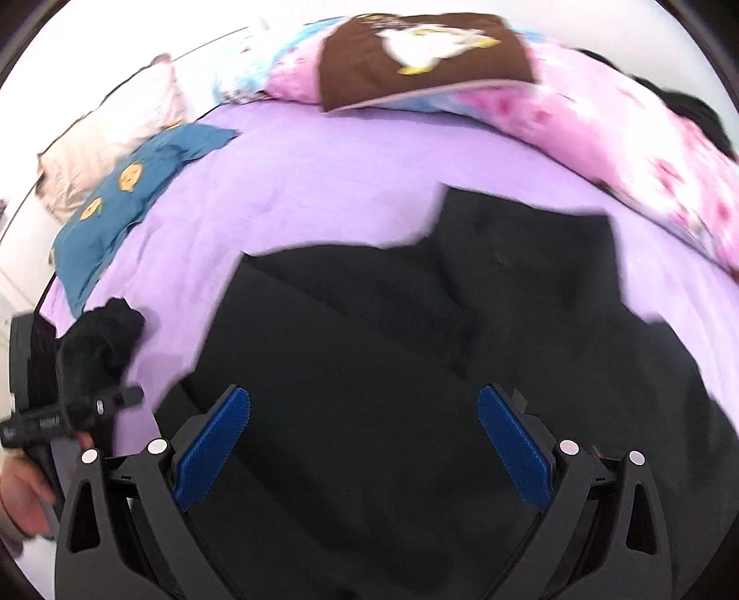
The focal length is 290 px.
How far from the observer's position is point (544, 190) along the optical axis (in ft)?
1.126

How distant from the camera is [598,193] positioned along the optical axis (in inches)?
12.45

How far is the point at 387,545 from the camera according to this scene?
0.511 ft

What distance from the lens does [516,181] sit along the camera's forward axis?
361 millimetres

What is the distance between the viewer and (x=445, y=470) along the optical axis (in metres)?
0.178

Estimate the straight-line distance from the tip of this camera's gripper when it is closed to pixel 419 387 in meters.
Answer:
0.093

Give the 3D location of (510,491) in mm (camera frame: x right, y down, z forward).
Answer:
(105, 134, 159)

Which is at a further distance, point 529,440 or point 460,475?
point 460,475

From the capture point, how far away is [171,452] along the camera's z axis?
0.062 metres

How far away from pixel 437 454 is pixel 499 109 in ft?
1.660

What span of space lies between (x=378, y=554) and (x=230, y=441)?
156 mm

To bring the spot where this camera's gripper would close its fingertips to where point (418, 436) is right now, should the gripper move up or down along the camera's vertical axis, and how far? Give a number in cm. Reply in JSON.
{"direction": "down", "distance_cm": 5.7}

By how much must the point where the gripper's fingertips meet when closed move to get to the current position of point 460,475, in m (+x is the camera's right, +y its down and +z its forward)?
(0.065, 0.083, 0.044)

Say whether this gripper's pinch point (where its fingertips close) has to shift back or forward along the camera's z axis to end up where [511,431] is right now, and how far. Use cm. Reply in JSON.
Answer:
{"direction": "back", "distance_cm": 4.6}

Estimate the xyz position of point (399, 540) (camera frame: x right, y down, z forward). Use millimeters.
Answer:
(22, 169, 157)

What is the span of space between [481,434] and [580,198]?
1.266 feet

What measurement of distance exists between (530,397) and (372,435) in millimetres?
126

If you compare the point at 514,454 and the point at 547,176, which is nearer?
the point at 514,454

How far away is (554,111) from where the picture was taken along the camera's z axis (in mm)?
306

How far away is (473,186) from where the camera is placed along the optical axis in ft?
1.207

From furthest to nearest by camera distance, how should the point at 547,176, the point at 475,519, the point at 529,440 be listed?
1. the point at 547,176
2. the point at 475,519
3. the point at 529,440

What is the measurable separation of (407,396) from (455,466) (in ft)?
0.218

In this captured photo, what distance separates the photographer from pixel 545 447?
0.219 feet

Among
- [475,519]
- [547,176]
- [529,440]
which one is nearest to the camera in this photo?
[529,440]

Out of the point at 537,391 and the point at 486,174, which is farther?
the point at 486,174

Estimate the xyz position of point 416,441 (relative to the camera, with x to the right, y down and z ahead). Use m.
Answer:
(0.036, 0.096, 0.193)

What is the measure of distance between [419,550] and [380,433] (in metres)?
0.102
